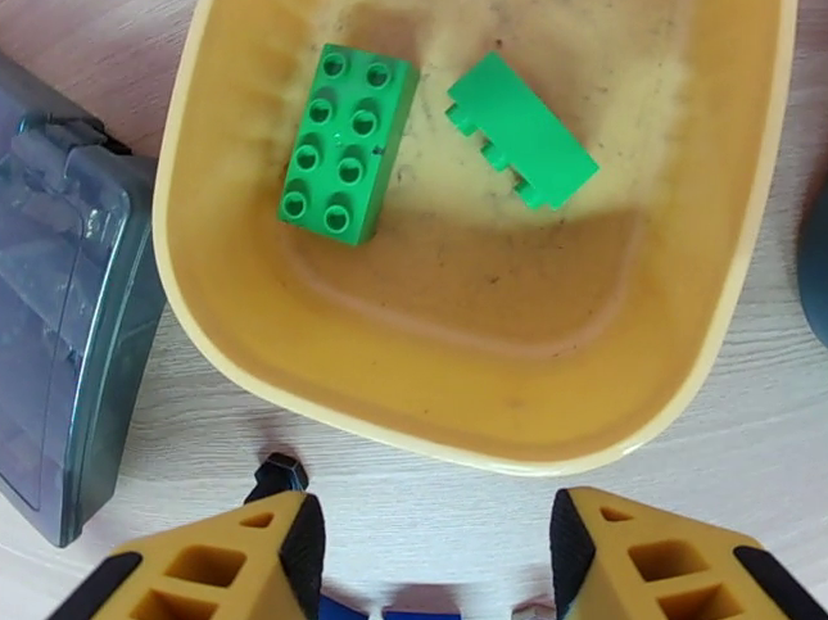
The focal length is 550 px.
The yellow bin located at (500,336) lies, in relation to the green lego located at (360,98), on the right side of it in the image.
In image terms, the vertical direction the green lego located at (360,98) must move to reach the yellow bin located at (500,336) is down.
